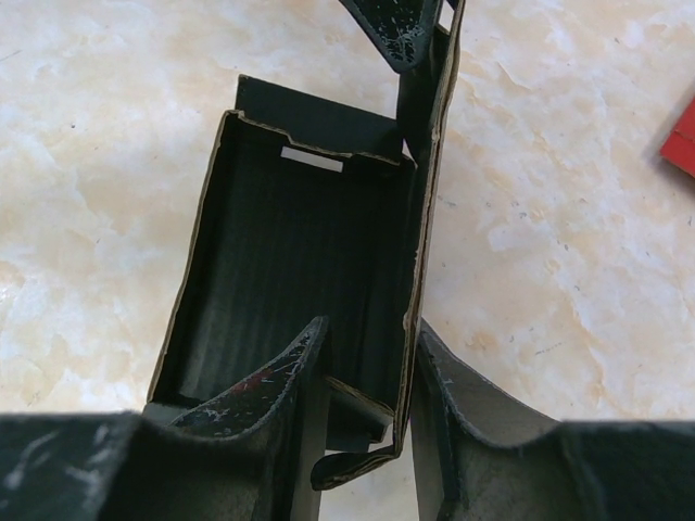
Say the depth of the spot at (535, 246). Answer in m. About 0.24 m
Say the depth of the spot at (387, 269). Answer in m. About 0.19 m
Say the depth of the spot at (335, 284). Answer in m. About 0.20 m
Say the depth of the spot at (216, 357). Answer in m. About 0.19 m
Say the depth of the spot at (269, 98). Answer in m. About 0.20 m
Say the depth of the spot at (249, 431). Answer in m. About 0.06 m
Not the pixel distance, the real one: how far is the spot at (335, 284) from the spot at (342, 304)? Answer in m. About 0.01 m
Please verify whether the lens is less than 0.1 m from the spot at (342, 304). No
